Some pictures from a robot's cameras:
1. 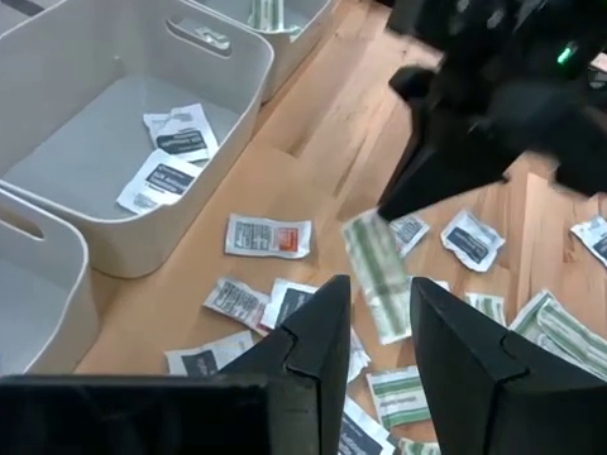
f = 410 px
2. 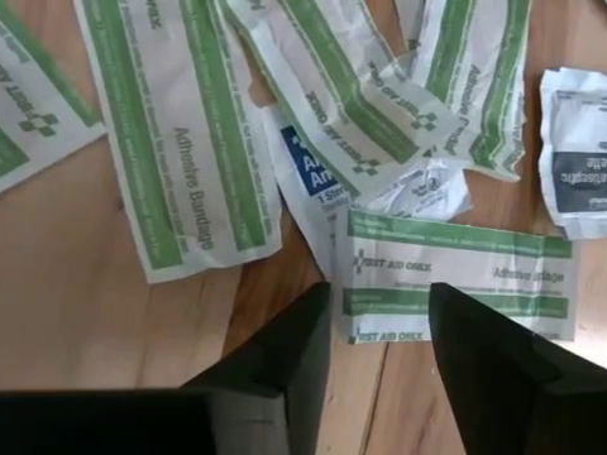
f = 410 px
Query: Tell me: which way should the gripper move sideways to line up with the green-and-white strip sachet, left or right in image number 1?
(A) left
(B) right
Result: (B)
